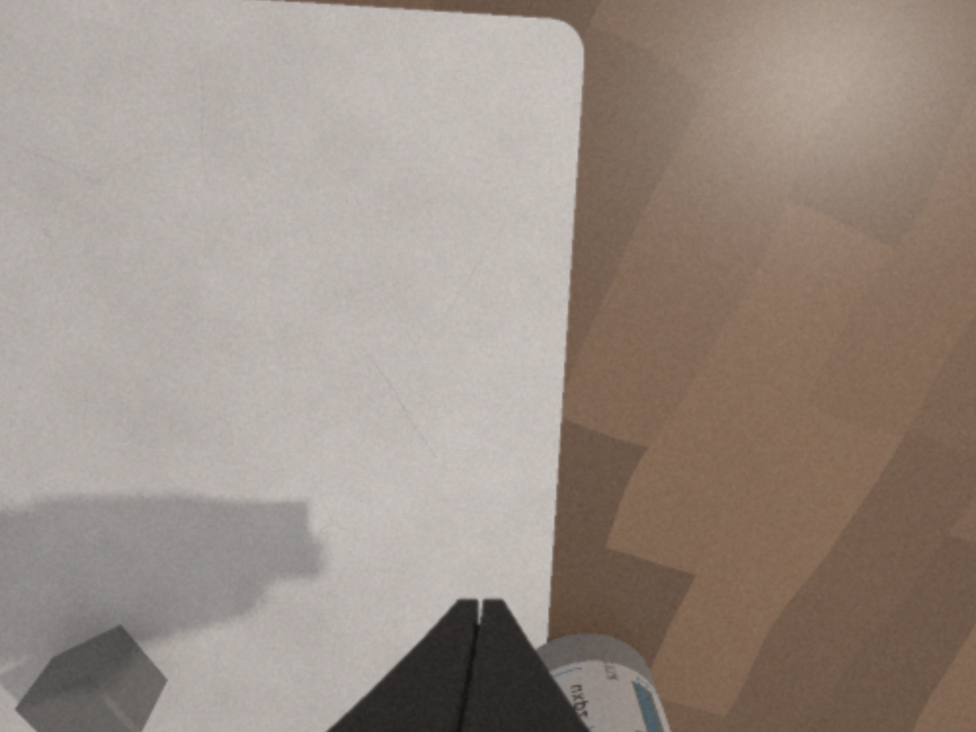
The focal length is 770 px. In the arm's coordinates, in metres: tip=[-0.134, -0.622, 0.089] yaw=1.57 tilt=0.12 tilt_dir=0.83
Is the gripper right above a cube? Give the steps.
Cube: pixel (92, 695)
Spot straight below the gripper: (473, 459)
Gap right in the picture ≈ -0.118 m
Gap up in the picture ≈ -0.062 m
Picture right, in the arm's axes = (cos(yaw), sin(yaw)) = (cos(1.57), sin(1.57)) = (0.001, 1.000)
Picture up, in the arm's axes = (-sin(yaw), cos(yaw)) = (-1.000, 0.001)
Move = gap right * picture right + gap up * picture up = -0.118 * (0.001, 1.000) + (-0.062) * (-1.000, 0.001) = (0.062, -0.118) m
Target = tip + move = (-0.134, -0.622) + (0.062, -0.118) = (-0.072, -0.740) m
Distance to move = sqrt(0.062^2 + (-0.118)^2) = 0.133 m
Lined up (within 0.02 m)? 0.133 >= 0.02, so no
